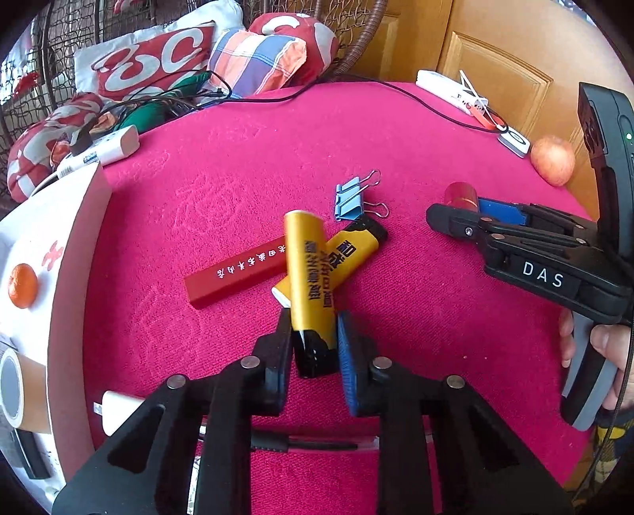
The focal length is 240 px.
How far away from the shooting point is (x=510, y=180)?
224 mm

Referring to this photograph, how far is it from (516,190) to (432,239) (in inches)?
7.14

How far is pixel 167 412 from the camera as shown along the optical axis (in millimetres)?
51

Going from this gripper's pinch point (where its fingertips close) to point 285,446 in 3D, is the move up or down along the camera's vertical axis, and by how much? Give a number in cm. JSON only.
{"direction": "down", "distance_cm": 5.0}

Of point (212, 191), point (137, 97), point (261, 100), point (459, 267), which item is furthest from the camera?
point (137, 97)

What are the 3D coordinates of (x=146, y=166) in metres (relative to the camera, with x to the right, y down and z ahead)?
(-0.180, -0.100, 0.202)

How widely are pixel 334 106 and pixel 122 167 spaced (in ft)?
0.91

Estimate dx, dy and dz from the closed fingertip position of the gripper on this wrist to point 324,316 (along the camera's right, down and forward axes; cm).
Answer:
(0.5, -0.9, -2.3)

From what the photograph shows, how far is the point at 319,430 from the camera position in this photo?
0.10 metres

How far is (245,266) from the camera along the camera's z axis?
0.433 ft

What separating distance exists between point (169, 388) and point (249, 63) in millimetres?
459

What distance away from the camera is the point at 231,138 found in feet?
0.74

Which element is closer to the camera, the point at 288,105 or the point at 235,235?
the point at 235,235

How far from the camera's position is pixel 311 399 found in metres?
0.11

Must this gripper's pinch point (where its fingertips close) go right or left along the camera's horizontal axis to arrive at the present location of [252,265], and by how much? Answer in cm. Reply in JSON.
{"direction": "left", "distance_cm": 3.4}

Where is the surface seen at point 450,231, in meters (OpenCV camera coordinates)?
(0.088, -0.018, 0.139)

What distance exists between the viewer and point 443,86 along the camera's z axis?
0.34 metres

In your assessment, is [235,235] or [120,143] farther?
[120,143]

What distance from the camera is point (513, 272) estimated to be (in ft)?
0.27

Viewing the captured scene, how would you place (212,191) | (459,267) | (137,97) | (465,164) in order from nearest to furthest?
(459,267) → (212,191) → (465,164) → (137,97)

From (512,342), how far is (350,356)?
13.4 cm

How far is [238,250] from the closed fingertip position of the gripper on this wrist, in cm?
6.6

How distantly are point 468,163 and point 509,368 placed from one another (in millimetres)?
228

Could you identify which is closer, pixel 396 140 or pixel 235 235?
pixel 235 235

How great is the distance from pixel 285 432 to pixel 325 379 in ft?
0.12

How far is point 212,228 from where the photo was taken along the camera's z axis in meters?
0.16

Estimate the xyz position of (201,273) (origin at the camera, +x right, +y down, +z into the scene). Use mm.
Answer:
(-63, 8, 127)
